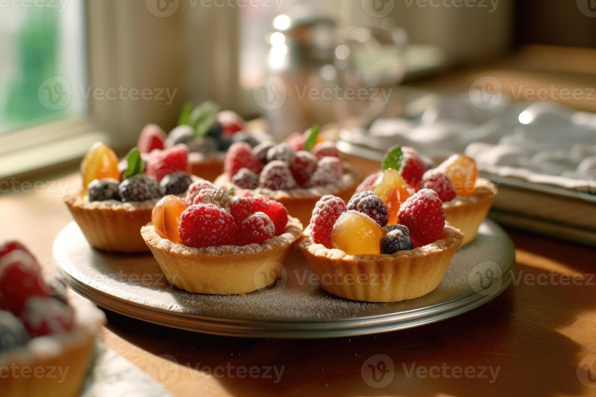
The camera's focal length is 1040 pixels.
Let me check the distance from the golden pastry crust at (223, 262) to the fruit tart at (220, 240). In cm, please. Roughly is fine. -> 1cm
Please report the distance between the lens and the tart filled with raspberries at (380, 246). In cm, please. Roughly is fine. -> 49cm
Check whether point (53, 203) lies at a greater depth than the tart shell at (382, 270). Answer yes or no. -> yes
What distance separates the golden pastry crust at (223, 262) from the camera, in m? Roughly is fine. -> 0.48m
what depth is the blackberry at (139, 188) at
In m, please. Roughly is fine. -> 0.54m
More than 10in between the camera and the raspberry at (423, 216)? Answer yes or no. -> yes
